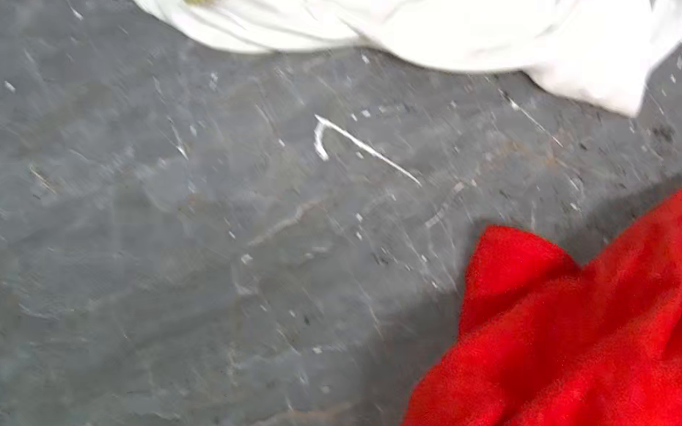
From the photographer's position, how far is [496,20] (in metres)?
0.278

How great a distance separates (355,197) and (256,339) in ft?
0.289

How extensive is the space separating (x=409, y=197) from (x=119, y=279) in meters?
0.155

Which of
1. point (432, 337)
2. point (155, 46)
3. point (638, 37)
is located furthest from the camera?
point (155, 46)

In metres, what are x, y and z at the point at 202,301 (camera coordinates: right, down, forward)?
(-0.068, 0.044, 0.263)

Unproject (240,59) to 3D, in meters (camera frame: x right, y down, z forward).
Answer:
(-0.055, -0.082, 0.312)

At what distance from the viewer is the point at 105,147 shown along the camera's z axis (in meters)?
0.296

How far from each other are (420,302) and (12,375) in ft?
0.653

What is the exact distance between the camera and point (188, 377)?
0.250 m

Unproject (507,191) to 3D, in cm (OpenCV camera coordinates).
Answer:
(9.7, -1.2, 27.5)

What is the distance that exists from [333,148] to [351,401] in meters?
0.131

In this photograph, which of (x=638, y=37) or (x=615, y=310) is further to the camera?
(x=638, y=37)

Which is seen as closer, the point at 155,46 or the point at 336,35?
the point at 336,35

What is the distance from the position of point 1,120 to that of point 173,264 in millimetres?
122

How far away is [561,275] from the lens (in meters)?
0.237

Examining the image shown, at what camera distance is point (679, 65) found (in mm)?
298

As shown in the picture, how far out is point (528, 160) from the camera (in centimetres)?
28.1

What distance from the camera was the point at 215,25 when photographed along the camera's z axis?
30.4 centimetres

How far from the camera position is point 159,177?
0.288 m

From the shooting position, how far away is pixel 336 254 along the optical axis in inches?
10.54

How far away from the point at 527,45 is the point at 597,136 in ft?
0.224

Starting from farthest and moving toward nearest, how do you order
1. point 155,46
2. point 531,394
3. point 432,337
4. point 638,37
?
point 155,46 > point 638,37 > point 432,337 > point 531,394

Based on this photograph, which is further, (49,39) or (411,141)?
(49,39)
